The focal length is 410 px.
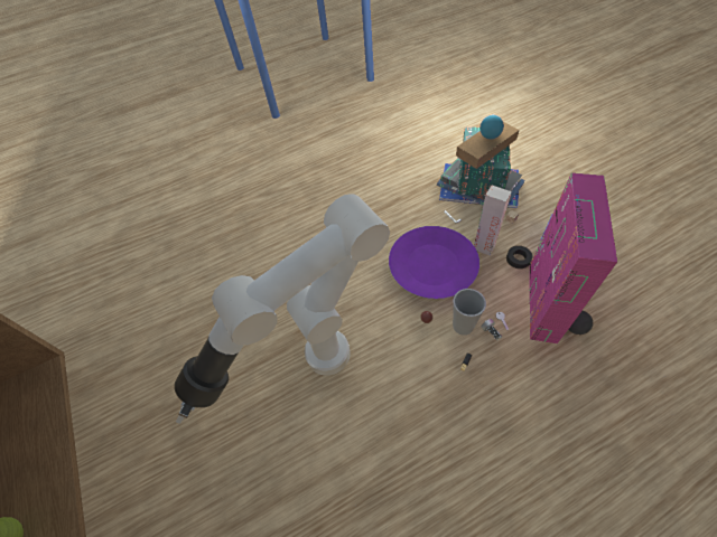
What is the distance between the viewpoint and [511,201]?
3.661ft

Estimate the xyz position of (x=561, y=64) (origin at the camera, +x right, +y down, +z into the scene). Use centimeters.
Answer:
(72.8, -73.2, 148.2)

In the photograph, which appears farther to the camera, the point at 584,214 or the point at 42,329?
the point at 42,329

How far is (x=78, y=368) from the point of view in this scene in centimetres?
94.8

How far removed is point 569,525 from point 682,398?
34.2 centimetres

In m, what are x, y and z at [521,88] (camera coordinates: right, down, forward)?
(0.559, -0.616, 1.418)

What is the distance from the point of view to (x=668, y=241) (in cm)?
101.5

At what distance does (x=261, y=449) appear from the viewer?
2.673 feet

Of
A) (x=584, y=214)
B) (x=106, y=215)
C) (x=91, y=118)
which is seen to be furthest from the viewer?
(x=91, y=118)

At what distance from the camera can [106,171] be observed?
1347 mm

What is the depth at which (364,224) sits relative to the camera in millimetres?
610

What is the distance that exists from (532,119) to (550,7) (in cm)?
77.3

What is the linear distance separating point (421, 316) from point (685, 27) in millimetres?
1610

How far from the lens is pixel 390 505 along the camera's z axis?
0.74 meters

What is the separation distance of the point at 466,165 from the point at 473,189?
82mm

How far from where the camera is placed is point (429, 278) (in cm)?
100.6

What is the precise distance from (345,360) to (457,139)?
806mm

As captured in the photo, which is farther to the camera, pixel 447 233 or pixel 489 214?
pixel 447 233

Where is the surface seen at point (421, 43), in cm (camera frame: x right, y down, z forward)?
(25.2, -89.8, 164.5)

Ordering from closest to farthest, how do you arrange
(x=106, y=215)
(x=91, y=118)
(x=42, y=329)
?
(x=42, y=329), (x=106, y=215), (x=91, y=118)

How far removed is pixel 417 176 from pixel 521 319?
519mm

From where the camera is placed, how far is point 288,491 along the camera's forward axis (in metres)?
0.77
